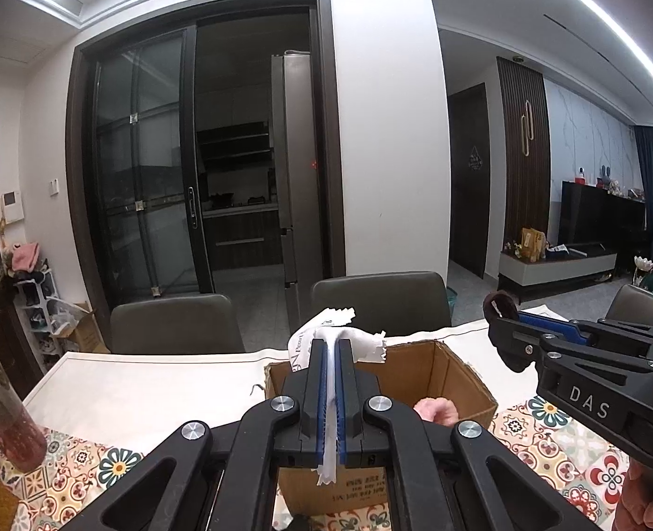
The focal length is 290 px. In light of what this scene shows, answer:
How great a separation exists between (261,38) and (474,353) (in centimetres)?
298.1

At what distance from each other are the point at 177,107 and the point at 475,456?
166.9 cm

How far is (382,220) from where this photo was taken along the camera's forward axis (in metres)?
1.42

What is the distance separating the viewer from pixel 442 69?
3.937 ft

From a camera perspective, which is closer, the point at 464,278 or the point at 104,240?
the point at 104,240

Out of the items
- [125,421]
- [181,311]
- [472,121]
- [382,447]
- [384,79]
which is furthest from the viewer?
[472,121]

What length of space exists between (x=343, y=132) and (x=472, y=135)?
223.7 centimetres

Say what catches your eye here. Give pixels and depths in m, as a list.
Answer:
- cardboard box [464, 378]: 0.300 m

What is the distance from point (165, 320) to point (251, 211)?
2690 millimetres

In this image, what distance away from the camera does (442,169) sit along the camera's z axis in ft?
4.50

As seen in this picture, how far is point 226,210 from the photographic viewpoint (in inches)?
124.20

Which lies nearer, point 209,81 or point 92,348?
point 92,348

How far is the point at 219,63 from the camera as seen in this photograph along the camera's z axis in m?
2.41

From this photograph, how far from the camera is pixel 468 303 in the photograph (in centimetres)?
232.8

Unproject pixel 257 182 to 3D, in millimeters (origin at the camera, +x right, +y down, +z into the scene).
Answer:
(-860, -1034, 3409)

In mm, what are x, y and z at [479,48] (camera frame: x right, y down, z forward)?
(1448, -2103, 1892)

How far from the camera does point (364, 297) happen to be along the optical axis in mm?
715

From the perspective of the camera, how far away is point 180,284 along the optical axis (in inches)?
59.87
